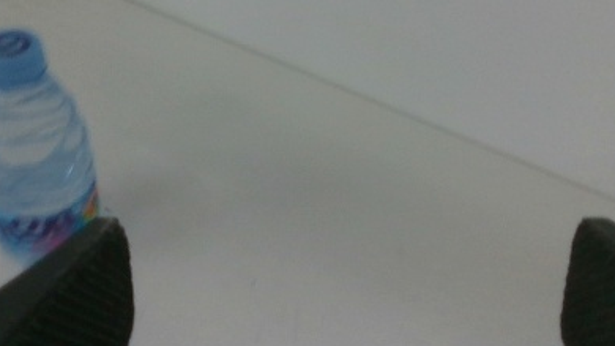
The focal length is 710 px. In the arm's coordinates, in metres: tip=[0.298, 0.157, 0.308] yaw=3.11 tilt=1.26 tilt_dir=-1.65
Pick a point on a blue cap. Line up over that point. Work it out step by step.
Blue cap: pixel (11, 51)
Going straight down, the gripper lands: below the picture
Gap right in the picture ~ -0.137 m
Gap up in the picture ~ 0.208 m
Picture right, in the arm's axes = (cos(yaw), sin(yaw)) = (cos(3.11), sin(3.11)) = (-1.000, 0.032)
Picture up, in the arm's axes = (-sin(yaw), cos(yaw)) = (-0.032, -1.000)
Move = gap right * picture right + gap up * picture up = -0.137 * (-1.000, 0.032) + 0.208 * (-0.032, -1.000) = (0.130, -0.212) m
New position = tip + move = (0.298, 0.157) + (0.130, -0.212) = (0.428, -0.055) m
Length of the move = sqrt(0.130**2 + (-0.212)**2) = 0.249 m
Lined up to begin with (within 0.02 m)? 0.249 >= 0.02, so no
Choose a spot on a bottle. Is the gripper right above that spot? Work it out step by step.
Bottle: pixel (32, 155)
Going straight down, the gripper lands: below the picture
Gap right in the picture ~ -0.129 m
Gap up in the picture ~ 0.196 m
Picture right, in the arm's axes = (cos(yaw), sin(yaw)) = (cos(3.11), sin(3.11)) = (-1.000, 0.032)
Picture up, in the arm's axes = (-sin(yaw), cos(yaw)) = (-0.032, -1.000)
Move = gap right * picture right + gap up * picture up = -0.129 * (-1.000, 0.032) + 0.196 * (-0.032, -1.000) = (0.123, -0.200) m
New position = tip + move = (0.298, 0.157) + (0.123, -0.200) = (0.421, -0.043) m
Length of the move = sqrt(0.123**2 + (-0.200)**2) = 0.235 m
Lined up (within 0.02 m)? 0.235 >= 0.02, so no
